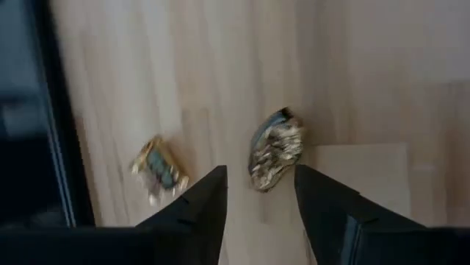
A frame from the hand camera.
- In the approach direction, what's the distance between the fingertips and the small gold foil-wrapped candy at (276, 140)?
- around 2.7 centimeters
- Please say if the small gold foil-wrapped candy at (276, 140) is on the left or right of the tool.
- right
